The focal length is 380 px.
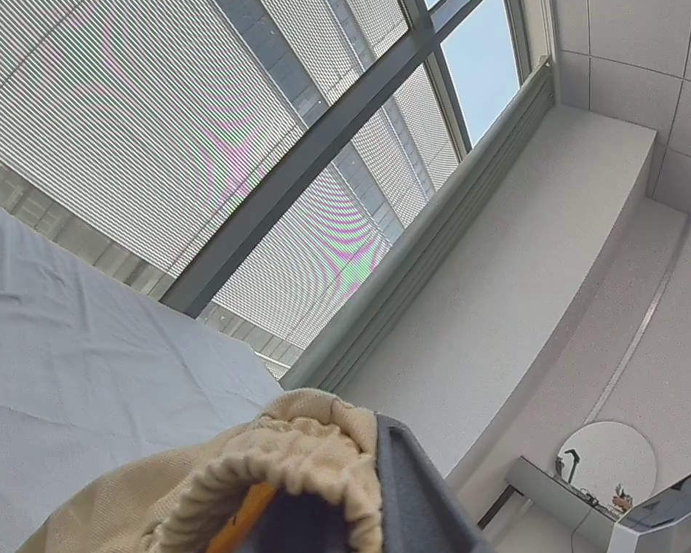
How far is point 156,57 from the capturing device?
3.153 feet

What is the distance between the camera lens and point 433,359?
201.6 cm

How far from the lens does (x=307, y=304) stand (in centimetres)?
186.5

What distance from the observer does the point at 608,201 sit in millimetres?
1961

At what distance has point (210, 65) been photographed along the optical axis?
3.576 ft

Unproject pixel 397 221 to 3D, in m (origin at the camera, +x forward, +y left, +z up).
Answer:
(2.043, -0.287, 0.301)

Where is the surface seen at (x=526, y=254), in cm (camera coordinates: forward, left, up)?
(206.0, -105.3, 11.2)

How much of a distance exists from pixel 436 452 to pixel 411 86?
1805 mm

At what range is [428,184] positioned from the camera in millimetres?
2089

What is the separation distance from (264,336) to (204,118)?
101.2cm

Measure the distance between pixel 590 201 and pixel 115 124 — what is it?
2.449 metres

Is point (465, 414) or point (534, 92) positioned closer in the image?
point (465, 414)

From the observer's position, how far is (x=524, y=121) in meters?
2.206

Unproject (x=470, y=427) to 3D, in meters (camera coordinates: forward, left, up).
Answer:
(1.784, -0.614, -0.764)

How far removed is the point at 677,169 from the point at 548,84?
3.680 feet

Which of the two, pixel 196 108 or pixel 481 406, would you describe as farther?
pixel 481 406

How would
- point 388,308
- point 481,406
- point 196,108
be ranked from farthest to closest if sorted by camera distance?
1. point 388,308
2. point 481,406
3. point 196,108

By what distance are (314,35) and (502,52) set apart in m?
1.456

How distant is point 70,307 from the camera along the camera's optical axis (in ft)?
2.419

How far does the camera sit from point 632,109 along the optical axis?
1.943 metres

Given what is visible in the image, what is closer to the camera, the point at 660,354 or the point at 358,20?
the point at 358,20

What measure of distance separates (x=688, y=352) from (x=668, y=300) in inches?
15.27

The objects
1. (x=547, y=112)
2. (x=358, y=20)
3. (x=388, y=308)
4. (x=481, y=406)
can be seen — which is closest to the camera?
(x=358, y=20)
